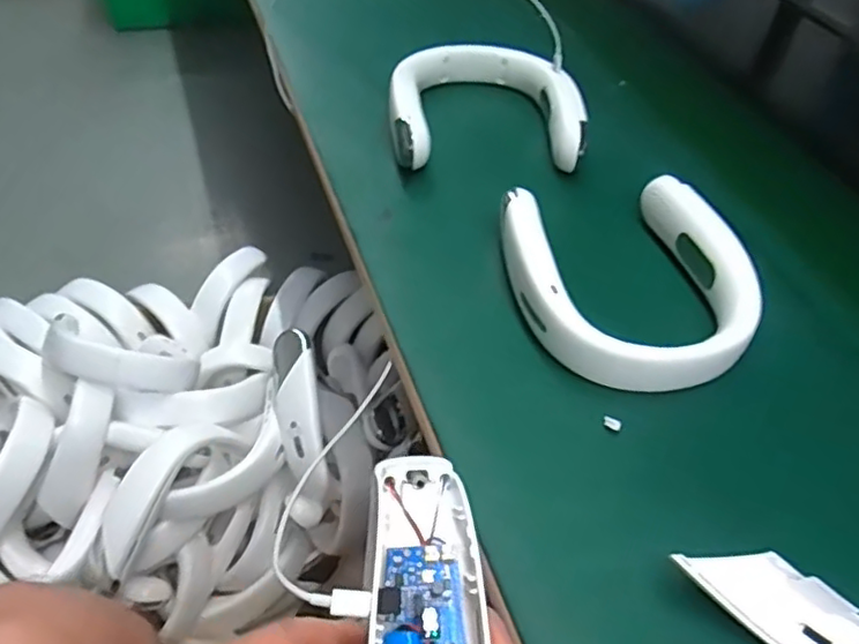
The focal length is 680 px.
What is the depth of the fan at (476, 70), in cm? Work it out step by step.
Edge pixels: (388, 107), (586, 108)
Real size ≈ 21.1 cm
Size in pixels = √((586 - 388)² + (108 - 107)²) = 198 px
Distance = focal length · real size / size in pixels = 680 · 21.1 / 198 = 72.5 cm
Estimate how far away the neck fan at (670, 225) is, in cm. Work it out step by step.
Edge pixels: (509, 284), (760, 284)
Real size ≈ 20.7 cm
Size in pixels = 760 - 509 = 251 px
Distance = focal length · real size / size in pixels = 680 · 20.7 / 251 = 56.1 cm
